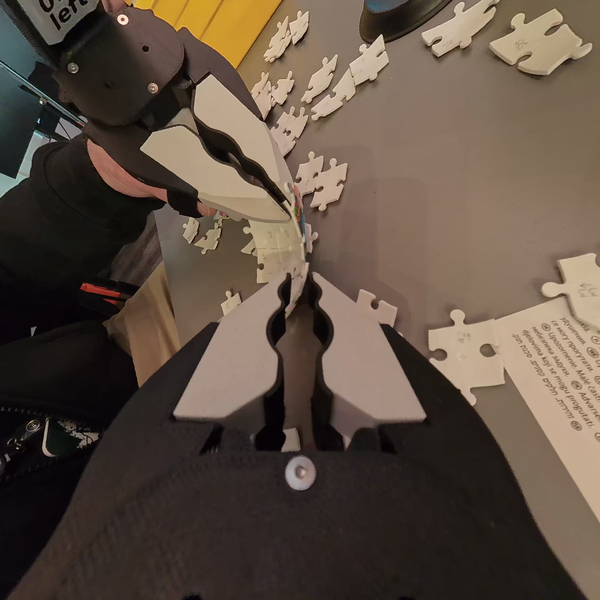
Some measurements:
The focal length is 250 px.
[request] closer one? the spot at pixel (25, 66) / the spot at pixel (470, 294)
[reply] The spot at pixel (470, 294)
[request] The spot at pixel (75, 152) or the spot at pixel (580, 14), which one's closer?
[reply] The spot at pixel (580, 14)
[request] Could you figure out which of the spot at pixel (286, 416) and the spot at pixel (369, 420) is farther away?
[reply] The spot at pixel (286, 416)
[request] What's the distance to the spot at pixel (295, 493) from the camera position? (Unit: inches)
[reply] 1.8 in
